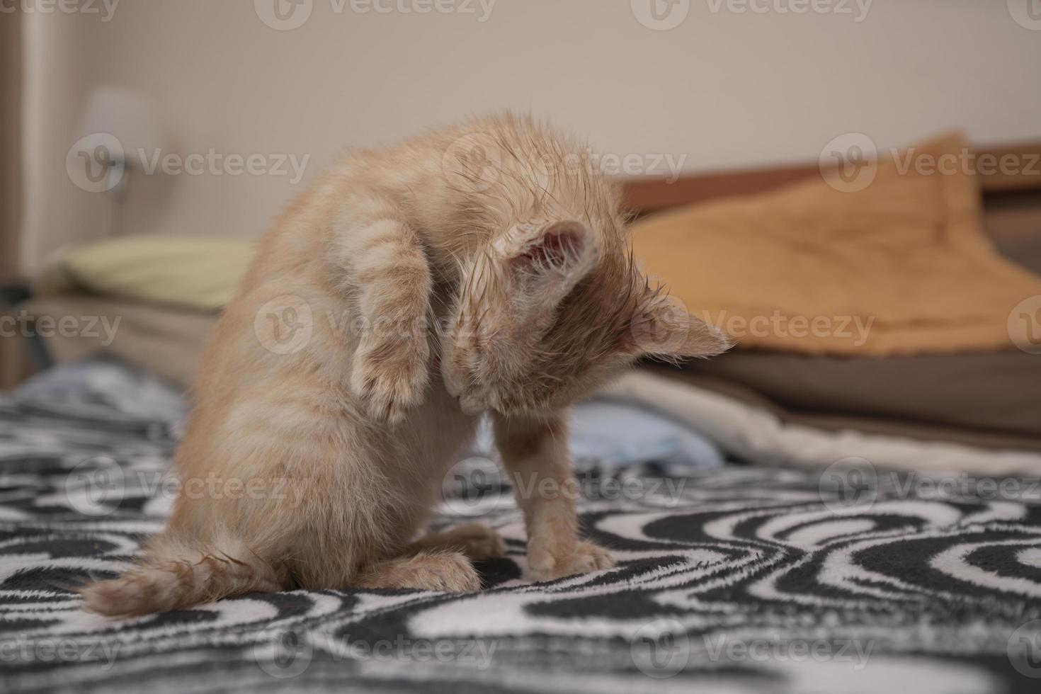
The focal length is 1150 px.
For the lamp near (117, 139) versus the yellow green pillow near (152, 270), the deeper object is the lamp.
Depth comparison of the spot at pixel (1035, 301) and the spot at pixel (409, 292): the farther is the spot at pixel (1035, 301).
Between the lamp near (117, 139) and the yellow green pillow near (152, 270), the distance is 0.67 m.
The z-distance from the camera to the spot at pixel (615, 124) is 1.89 m.
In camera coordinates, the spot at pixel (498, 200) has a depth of 0.82 m.
